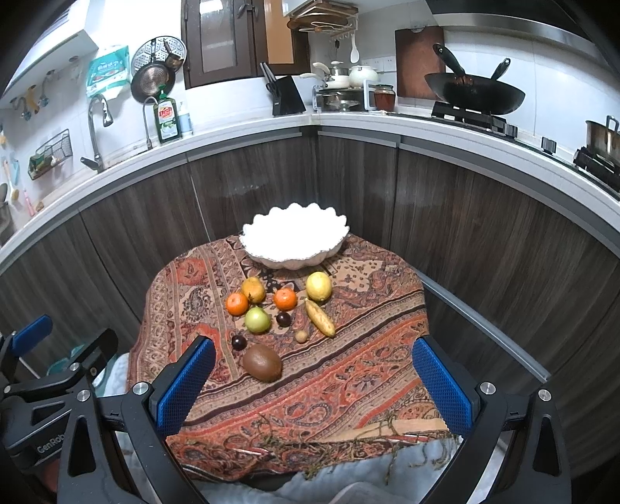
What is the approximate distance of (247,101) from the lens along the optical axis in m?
1.026

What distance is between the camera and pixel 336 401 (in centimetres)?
31.7

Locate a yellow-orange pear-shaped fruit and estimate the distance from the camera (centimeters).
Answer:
(253, 290), 49.1 centimeters

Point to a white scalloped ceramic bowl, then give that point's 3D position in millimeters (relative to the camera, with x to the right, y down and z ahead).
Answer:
(293, 241), at (-55, -71, 673)

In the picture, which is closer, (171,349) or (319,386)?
(319,386)

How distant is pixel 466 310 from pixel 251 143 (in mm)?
791

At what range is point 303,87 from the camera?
1092 mm

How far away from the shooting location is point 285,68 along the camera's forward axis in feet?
3.525

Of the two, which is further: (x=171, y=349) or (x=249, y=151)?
(x=249, y=151)

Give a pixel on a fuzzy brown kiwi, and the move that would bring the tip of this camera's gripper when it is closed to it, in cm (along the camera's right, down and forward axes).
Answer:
(262, 363), offset (-7.8, 11.1, 21.0)

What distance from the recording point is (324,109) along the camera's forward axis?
1.144 meters

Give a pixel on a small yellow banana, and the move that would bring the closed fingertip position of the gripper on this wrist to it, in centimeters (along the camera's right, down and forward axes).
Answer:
(320, 317), offset (1.1, 5.5, 30.1)

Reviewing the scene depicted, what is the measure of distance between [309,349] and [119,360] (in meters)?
0.383

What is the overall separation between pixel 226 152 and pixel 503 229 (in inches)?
29.94

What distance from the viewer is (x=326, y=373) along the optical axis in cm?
36.0

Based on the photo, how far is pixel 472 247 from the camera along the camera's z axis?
1.435 ft

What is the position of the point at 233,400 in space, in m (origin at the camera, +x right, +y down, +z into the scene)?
(-0.129, 0.214, 0.326)

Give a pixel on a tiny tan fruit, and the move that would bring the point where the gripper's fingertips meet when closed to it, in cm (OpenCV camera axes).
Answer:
[300, 335], offset (-2.3, 8.5, 28.2)

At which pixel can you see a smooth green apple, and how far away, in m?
(257, 320), 0.421 m

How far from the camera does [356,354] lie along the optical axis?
382 mm

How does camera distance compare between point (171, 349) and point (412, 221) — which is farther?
point (412, 221)

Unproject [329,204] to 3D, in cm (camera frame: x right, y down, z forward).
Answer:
(6.1, -22.9, 86.3)

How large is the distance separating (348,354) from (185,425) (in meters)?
0.300
